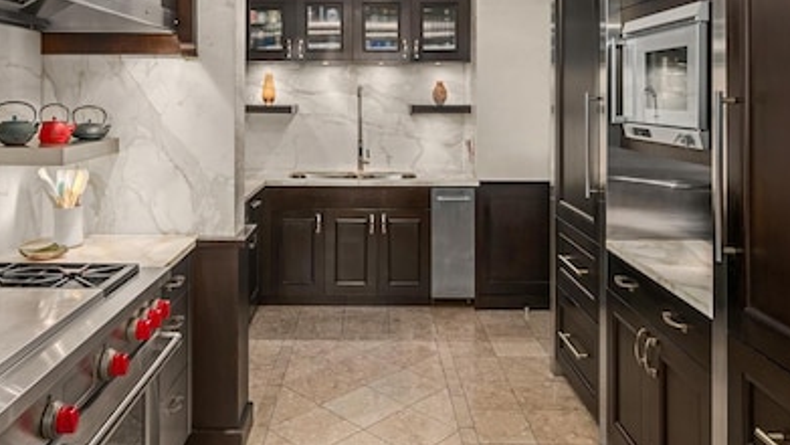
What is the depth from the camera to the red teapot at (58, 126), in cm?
256.4
